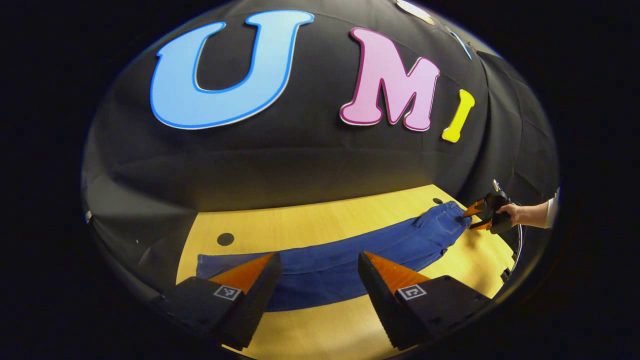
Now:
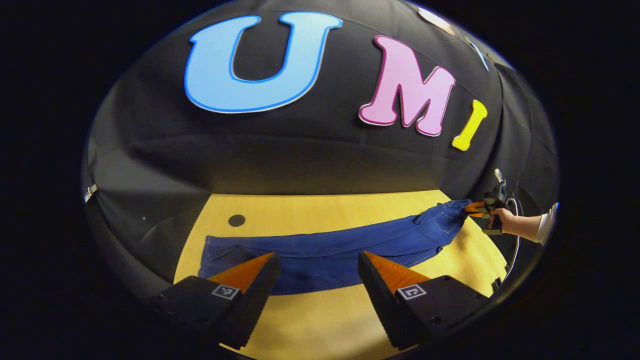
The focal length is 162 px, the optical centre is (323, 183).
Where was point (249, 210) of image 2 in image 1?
[237, 227]
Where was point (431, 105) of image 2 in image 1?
[417, 99]
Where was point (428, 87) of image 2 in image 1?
[412, 79]
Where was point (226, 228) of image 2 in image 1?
[216, 247]
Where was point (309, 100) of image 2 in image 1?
[283, 105]
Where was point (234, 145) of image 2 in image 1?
[211, 161]
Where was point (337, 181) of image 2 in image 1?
[325, 188]
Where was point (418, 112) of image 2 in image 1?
[405, 107]
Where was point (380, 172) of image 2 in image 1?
[370, 174]
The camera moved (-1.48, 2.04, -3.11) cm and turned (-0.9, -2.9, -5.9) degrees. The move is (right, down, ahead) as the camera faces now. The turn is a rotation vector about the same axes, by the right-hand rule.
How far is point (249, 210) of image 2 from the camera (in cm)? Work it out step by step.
Match in image 1: (237, 227)
Lens distortion: too large to triangulate
Depth ≈ 46.5 cm
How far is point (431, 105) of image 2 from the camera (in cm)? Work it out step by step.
Match in image 1: (417, 99)
Lens distortion: too large to triangulate
Depth ≈ 34.3 cm
